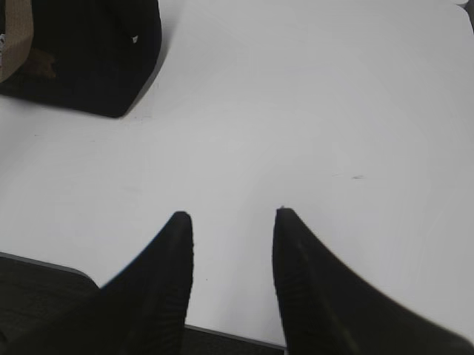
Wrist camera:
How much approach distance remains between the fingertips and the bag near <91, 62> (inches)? Estimated 11.0 inches.
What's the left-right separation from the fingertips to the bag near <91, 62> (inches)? Best guess: 5.4 inches to the left.
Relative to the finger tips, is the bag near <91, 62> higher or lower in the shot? The bag near <91, 62> is higher in the shot.
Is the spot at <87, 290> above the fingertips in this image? No.
